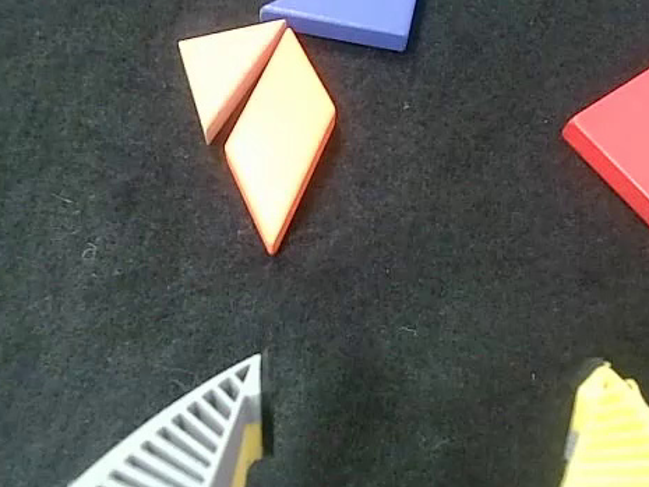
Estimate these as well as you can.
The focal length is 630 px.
How far apart are point 623,122 and point 411,335 in real space, point to point? No need to be exact. -> 9 centimetres
Please tell me the depth of point 32,459 as seen from the camera. No need to be exact. -> 15 centimetres
Give the depth of point 475,18 relative to the camera. No need to be exact. -> 22 centimetres
Please report the distance between the lens and point 99,433. No need to be exact. -> 16 centimetres
dist point 11,225 to point 99,433? No need to be exact. -> 6 centimetres
At what distance from the camera does point 623,122 appear? No need to be exact. -> 19 centimetres
